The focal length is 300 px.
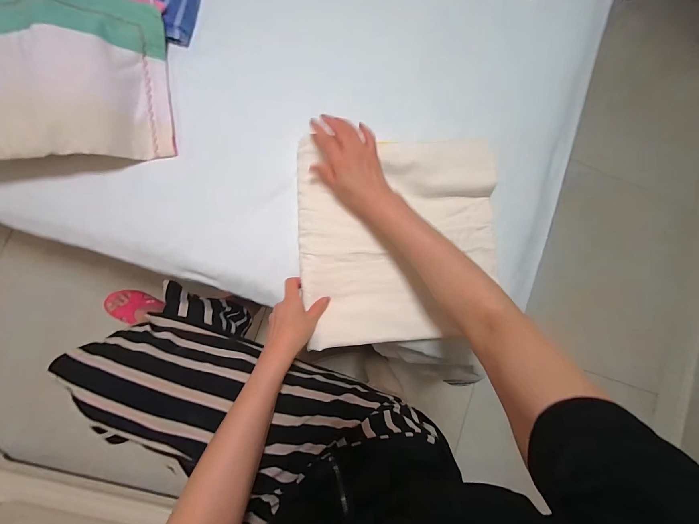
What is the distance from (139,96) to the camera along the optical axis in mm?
484

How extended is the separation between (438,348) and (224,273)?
420 mm

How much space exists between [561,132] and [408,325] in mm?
515

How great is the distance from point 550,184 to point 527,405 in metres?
0.515

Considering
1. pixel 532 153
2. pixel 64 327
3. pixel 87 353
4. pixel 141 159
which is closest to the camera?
pixel 87 353

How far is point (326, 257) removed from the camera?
1.637 feet

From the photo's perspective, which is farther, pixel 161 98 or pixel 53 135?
pixel 161 98

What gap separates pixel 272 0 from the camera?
573mm

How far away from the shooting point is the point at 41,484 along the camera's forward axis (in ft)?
2.646

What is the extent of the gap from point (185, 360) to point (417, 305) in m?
0.366

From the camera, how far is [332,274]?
501mm

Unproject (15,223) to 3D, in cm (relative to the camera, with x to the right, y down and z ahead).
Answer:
(-55.4, -6.4, 49.5)

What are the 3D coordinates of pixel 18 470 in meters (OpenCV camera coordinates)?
(-0.906, 0.570, 0.818)

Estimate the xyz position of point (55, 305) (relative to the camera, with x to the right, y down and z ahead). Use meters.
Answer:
(-0.952, 0.142, 0.968)

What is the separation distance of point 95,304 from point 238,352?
33.66 inches

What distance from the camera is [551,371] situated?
26.0cm

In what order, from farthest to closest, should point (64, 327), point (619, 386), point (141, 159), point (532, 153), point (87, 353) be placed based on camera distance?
point (619, 386)
point (64, 327)
point (532, 153)
point (141, 159)
point (87, 353)

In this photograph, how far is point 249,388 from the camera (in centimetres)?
38.2

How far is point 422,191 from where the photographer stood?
1.759ft

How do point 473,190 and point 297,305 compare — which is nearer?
point 297,305

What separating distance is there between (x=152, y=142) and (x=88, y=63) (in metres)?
0.124

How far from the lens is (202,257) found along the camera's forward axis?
1.695ft

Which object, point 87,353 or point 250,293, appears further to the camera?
point 250,293
